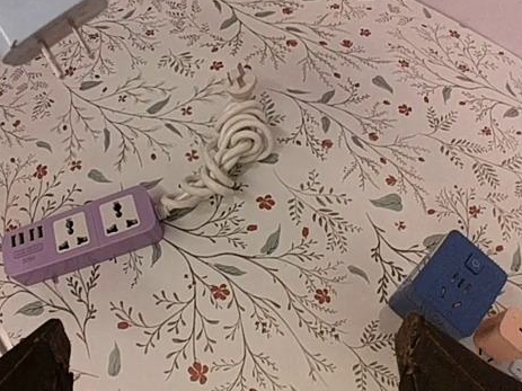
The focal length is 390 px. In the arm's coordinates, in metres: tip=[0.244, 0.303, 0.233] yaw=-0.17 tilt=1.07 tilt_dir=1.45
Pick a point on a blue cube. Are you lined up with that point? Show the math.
Blue cube: at (453, 287)
Where the gripper would land if it went straight down: (257, 374)
Offset right in the image ≈ 0.139 m
Offset up in the image ≈ 0.036 m
Image right, in the arm's axes = (cos(yaw), sin(yaw)) = (cos(-0.17), sin(-0.17)) = (0.986, -0.169)
Image up, in the arm's axes = (-sin(yaw), cos(yaw)) = (0.169, 0.986)
Move = offset right × image right + offset up × image up = 0.139 × (0.986, -0.169) + 0.036 × (0.169, 0.986) = (0.143, 0.012) m
Goal = tip + move = (0.244, 0.303) + (0.143, 0.012) = (0.387, 0.315) m
Length of the move = √(0.143² + 0.012²) = 0.144 m
Lined up (within 0.02 m)? 0.144 ≥ 0.02, so no
